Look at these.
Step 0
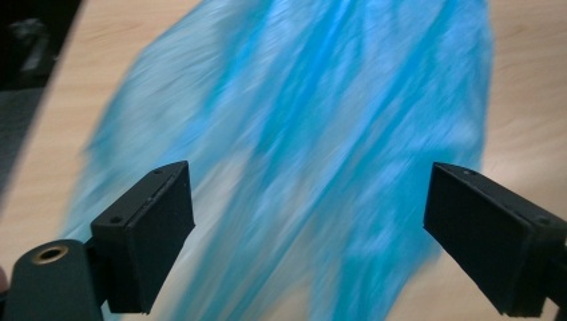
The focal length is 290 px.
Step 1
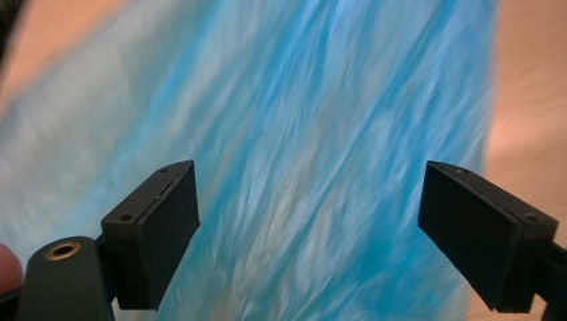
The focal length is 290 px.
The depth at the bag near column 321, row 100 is 6.6 inches.
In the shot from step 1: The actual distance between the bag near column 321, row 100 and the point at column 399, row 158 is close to 2.1 inches.
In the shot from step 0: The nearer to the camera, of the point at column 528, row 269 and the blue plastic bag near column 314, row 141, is the point at column 528, row 269.
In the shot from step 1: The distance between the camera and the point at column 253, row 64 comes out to 7.2 inches.
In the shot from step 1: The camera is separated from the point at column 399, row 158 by 6.0 inches.
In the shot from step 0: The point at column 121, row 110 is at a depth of 7.9 inches.
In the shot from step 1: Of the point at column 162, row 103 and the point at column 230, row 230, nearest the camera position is the point at column 230, row 230.
